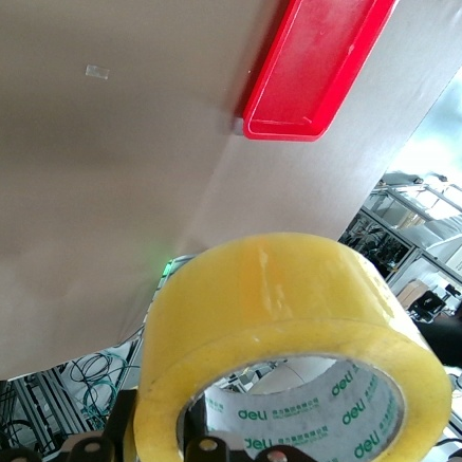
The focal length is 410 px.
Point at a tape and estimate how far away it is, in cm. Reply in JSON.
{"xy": [272, 296], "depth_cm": 11.9}
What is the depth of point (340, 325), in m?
0.112
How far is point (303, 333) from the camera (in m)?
0.113
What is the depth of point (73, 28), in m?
0.466
